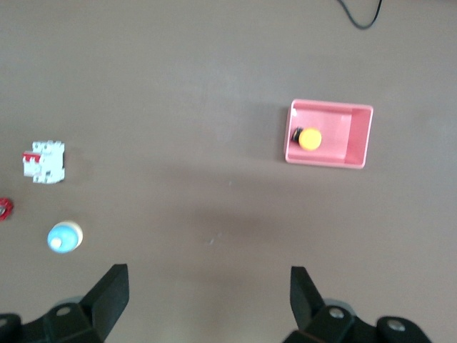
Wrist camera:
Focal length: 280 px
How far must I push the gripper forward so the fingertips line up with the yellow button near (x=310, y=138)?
32.5 cm.
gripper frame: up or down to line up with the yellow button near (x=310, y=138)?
Up.
